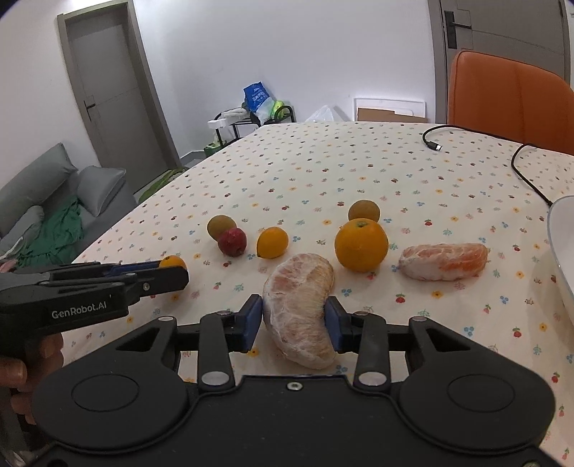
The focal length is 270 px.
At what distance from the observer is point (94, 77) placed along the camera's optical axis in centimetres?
157.1

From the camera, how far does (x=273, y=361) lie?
149mm

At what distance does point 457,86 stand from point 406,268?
449 millimetres

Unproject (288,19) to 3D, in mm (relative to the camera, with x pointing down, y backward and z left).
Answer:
(-1447, -1347, 43)

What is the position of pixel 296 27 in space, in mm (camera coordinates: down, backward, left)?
(-1383, -1369, -11)

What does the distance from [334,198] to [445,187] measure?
0.125m

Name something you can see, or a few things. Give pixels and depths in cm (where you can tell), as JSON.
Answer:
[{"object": "black cable", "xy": [512, 161]}, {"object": "red apple", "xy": [232, 241], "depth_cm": 22.2}]

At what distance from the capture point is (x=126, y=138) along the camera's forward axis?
6.824ft

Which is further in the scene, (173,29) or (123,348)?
(173,29)

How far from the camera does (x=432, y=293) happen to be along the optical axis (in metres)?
0.163

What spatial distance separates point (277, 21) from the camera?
1384mm

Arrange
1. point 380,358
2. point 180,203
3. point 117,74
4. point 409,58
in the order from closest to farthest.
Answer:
point 380,358 → point 180,203 → point 409,58 → point 117,74

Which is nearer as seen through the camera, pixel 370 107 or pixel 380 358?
pixel 380 358

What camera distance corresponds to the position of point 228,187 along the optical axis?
34.0 cm

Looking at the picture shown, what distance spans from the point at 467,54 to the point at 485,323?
56.8cm

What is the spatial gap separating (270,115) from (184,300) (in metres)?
1.786

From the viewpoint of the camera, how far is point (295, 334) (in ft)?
0.365

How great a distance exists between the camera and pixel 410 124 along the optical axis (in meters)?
0.418
